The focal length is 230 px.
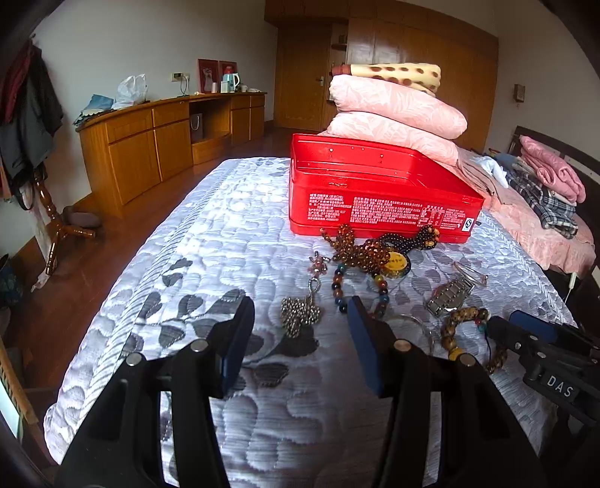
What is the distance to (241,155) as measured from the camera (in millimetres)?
2123

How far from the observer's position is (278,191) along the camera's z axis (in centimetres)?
33.1

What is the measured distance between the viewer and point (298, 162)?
0.406m

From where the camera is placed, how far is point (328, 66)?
290.0 centimetres

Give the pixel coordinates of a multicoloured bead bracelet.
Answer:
[337,285]

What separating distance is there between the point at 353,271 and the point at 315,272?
3.6 cm

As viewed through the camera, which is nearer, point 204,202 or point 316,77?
point 204,202

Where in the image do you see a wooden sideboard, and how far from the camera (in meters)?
(158, 139), 1.250 meters

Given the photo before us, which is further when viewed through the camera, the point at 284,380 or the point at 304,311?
the point at 304,311

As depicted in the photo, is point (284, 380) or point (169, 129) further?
point (169, 129)

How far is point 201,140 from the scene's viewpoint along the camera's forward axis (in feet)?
5.700

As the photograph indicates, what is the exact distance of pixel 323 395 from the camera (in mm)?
115

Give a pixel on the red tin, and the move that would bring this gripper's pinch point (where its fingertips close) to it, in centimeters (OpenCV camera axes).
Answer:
(379, 195), offset (7.7, -8.5, 8.6)

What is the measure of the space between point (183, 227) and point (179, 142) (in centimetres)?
165.4

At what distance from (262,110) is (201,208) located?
2.860m

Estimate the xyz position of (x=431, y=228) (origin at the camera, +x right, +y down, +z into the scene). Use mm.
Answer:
(145, -21, 230)

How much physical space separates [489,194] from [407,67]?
2.219ft

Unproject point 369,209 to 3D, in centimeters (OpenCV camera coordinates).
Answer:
(6.9, -3.7, 22.5)

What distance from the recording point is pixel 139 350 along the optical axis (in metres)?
0.119

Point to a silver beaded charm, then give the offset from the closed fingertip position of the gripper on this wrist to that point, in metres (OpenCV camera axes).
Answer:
[302, 312], offset (0.001, 0.011, 0.026)

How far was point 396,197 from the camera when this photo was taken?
8.53 inches
